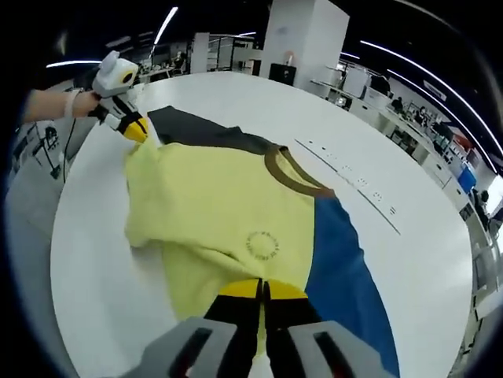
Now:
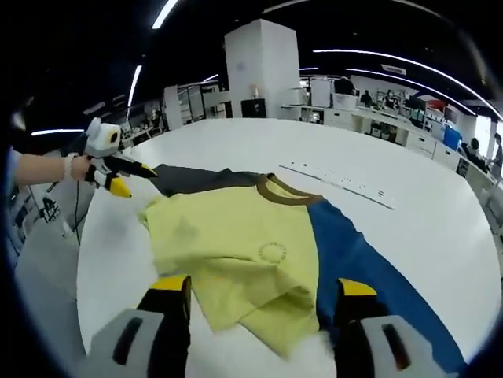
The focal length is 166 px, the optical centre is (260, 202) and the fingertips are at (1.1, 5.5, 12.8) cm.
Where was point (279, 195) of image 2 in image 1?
[288, 176]
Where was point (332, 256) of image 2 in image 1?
[325, 267]
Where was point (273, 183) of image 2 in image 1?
[284, 159]
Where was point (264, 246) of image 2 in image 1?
[254, 234]
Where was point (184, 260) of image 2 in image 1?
[157, 234]
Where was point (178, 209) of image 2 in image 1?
[170, 162]
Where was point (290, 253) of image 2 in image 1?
[281, 250]
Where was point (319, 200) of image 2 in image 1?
[330, 196]
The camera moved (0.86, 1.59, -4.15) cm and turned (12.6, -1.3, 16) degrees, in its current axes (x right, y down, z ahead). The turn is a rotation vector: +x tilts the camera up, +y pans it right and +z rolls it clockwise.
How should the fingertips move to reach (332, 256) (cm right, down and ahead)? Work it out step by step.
In image 1: (325, 267)
Lens distortion: large, but it has little effect on this depth
Corrected for the turn = (325, 267) rotated by (-12.6, 1.3, -16) degrees = (359, 290)
Parallax in y = 290 − 256 = 34 px
Pixels from centre = 290 − 202 = 88 px
Depth = (focal length × move down − pixels from centre × move ahead) ÷ parallax = (166 × 1.59 − 88 × (-4.15)) ÷ 34 = (263.94 − (-365.2)) ÷ 34 = 629.14 ÷ 34 = 18.5 cm
Right of the camera ≈ 8.8 cm
Down from the camera ≈ 6.6 cm
Offset = (right, down, depth) − fingertips = (8.8, 6.6, 18.5) − (1.1, 5.5, 12.8) = (7.7, 1.1, 5.7) cm
Is that point where the fingertips would close? no
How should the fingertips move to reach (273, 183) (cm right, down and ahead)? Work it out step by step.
In image 1: (284, 159)
Lens distortion: small
Corrected for the turn = (284, 159) rotated by (-12.6, 1.3, -16) degrees = (279, 191)
Parallax in y = 191 − 183 = 8 px, too small to triangulate
Estimated depth ≈ 32.9 cm
Right of the camera = (x − centre x) × depth ÷ focal length = (273 − 260) × 32.9 ÷ 166 = 2.6 cm
Down from the camera = (y − centre y) × depth ÷ focal length = (183 − 202) × 32.9 ÷ 166 = -3.8 cm
Offset = (right, down, depth) − fingertips = (2.6, -3.8, 32.9) − (1.1, 5.5, 12.8) = (1.5, -9.3, 20.1) cm
Is that point where the fingertips would close? no
